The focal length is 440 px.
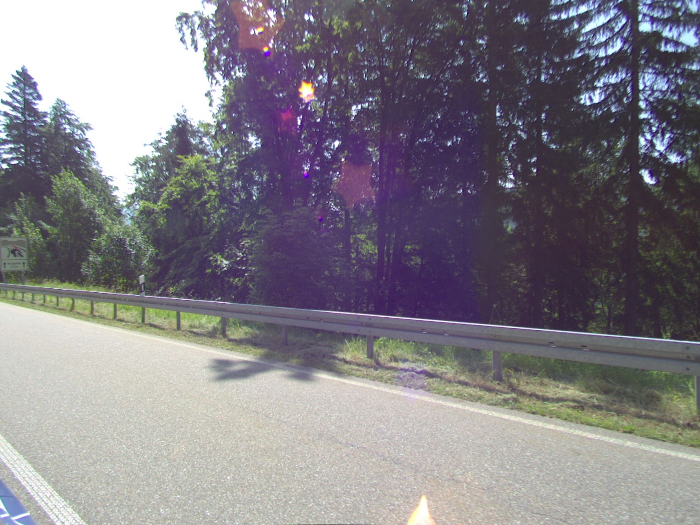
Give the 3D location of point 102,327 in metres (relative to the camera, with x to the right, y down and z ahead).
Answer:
(-6.67, 1.69, 11.50)

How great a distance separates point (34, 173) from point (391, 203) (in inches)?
1957

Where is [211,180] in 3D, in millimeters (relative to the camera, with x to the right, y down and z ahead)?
(-8354, -4802, 25858)

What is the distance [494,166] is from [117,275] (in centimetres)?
2802

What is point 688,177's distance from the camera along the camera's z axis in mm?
19184

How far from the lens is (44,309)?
54.8ft

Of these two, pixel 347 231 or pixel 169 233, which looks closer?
pixel 347 231

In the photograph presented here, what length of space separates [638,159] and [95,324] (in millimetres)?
24672

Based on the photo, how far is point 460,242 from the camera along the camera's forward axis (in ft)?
76.9

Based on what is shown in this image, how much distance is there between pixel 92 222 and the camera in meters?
40.3

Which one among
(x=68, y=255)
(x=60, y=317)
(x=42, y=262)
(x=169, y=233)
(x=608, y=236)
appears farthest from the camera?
(x=68, y=255)

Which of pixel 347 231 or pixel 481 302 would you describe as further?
pixel 347 231

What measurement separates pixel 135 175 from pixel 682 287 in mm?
72848

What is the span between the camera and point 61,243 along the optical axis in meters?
42.8

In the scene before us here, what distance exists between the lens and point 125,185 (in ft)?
228

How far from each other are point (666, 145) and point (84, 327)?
25.5 metres

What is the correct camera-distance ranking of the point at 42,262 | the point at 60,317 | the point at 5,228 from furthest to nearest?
the point at 5,228 > the point at 42,262 > the point at 60,317

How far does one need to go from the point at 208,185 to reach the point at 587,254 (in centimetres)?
2319

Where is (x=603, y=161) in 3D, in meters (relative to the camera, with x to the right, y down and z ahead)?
(14.67, -5.70, 25.91)

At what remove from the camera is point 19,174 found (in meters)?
53.7

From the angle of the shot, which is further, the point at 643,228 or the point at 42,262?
the point at 42,262

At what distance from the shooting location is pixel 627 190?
21.4 meters

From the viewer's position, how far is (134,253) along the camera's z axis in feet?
115
